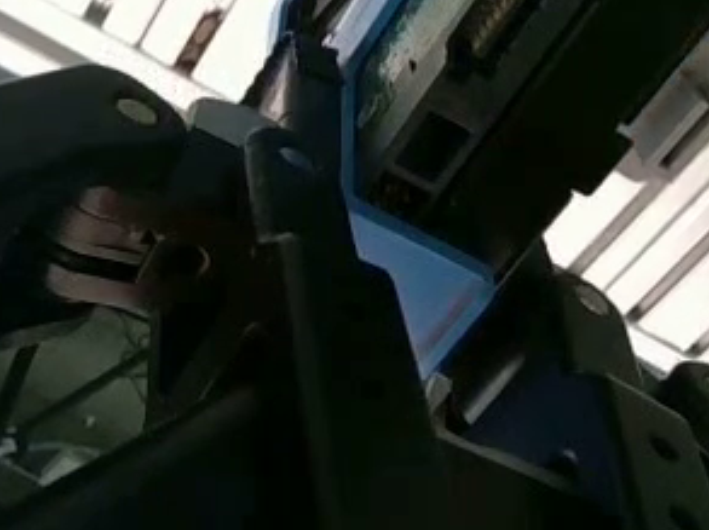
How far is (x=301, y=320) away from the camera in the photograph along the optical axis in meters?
0.086

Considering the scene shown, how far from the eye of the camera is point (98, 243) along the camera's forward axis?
0.106m

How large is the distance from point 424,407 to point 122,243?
0.042m

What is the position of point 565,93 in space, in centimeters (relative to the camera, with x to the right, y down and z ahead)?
(2.6, -2.1, 11.8)

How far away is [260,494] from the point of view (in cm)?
7.7

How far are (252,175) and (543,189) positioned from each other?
39mm

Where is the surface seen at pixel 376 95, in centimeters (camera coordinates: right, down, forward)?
(0.3, -2.5, 14.2)

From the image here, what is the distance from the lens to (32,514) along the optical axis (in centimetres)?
6.6

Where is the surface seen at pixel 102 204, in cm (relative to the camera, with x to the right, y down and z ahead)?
(-2.8, -0.7, 10.4)

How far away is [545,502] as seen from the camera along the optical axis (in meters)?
0.092

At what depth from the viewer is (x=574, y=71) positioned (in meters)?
0.116

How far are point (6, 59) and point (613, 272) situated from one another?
283 millimetres

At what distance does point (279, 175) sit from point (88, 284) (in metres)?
0.025

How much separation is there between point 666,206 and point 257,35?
195mm

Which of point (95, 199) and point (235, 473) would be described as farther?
point (95, 199)

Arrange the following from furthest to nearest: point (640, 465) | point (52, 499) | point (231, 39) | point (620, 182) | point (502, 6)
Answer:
1. point (620, 182)
2. point (231, 39)
3. point (502, 6)
4. point (640, 465)
5. point (52, 499)

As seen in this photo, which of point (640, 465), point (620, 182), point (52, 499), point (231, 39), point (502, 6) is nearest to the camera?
point (52, 499)

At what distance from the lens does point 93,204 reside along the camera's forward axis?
0.104 m

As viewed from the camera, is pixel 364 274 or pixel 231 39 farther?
pixel 231 39

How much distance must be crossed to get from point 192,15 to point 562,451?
306mm

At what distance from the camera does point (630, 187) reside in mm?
422

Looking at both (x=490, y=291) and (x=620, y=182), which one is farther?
(x=620, y=182)

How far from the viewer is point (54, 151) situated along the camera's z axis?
0.313 ft
